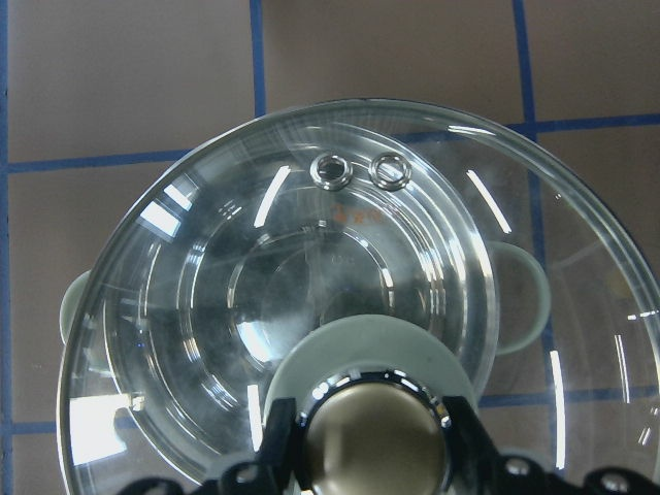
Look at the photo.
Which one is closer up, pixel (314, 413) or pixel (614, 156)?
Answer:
pixel (314, 413)
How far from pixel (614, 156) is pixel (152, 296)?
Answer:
about 402 mm
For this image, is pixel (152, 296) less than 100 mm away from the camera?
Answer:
no
